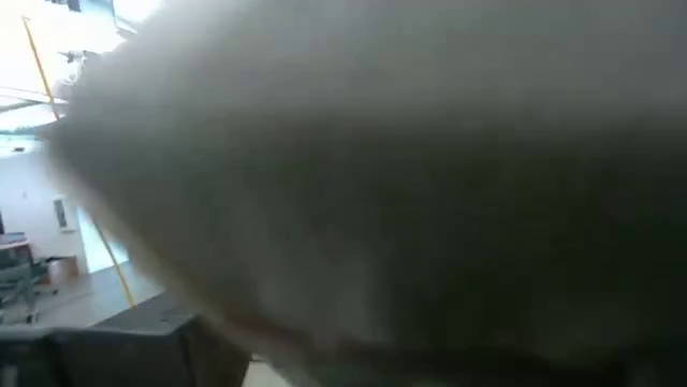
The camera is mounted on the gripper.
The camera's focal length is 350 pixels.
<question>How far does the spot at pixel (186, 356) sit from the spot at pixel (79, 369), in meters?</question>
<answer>about 0.023 m</answer>
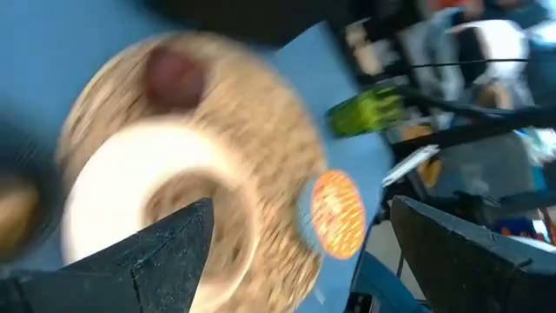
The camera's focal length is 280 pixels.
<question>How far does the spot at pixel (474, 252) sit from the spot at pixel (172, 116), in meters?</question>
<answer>about 0.297 m</answer>
